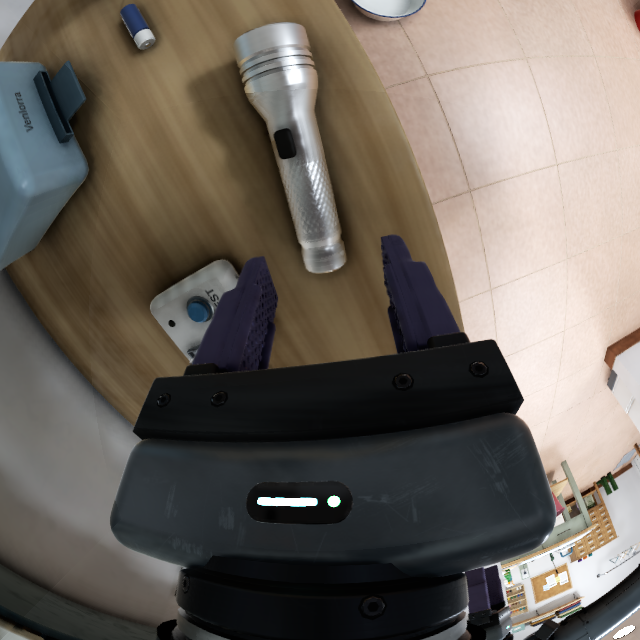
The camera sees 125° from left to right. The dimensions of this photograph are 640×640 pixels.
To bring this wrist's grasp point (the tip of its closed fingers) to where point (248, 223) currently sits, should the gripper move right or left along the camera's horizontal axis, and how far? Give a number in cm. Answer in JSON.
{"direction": "left", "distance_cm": 5.6}

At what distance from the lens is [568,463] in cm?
220.3

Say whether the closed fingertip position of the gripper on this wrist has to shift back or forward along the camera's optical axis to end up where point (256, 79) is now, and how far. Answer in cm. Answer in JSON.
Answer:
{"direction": "back", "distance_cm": 3.3}

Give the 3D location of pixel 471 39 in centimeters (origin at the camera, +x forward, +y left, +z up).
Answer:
(59.9, -53.8, 99.6)

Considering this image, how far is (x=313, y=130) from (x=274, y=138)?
0.076 ft

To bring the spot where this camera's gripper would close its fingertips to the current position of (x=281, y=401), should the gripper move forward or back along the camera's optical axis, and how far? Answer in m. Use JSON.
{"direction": "back", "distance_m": 0.088}

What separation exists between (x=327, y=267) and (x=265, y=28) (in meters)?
0.155

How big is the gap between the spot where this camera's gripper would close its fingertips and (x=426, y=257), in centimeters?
10.4

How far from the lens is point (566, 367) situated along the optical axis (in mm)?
1398

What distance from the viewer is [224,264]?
207 mm

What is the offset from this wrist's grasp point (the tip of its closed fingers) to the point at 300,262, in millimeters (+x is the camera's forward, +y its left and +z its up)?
(71, 18, 17)

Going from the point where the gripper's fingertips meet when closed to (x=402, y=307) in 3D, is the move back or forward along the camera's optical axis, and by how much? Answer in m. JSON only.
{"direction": "back", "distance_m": 0.056}

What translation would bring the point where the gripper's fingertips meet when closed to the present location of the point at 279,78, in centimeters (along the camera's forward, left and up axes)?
(-3.4, 2.4, 10.0)

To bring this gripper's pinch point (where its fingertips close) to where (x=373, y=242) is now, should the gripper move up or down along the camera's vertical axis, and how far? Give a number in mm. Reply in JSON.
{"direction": "up", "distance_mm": 31}

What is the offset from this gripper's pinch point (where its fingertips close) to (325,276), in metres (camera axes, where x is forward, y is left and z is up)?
(0.077, -0.001, 0.007)

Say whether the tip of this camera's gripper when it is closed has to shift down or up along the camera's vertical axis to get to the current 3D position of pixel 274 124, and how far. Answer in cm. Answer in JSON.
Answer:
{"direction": "up", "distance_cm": 8.4}

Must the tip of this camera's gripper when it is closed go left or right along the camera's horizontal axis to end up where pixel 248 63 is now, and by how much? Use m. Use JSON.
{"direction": "left", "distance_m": 0.042}

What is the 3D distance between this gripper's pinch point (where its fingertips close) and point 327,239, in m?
0.039

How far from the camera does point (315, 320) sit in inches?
9.88
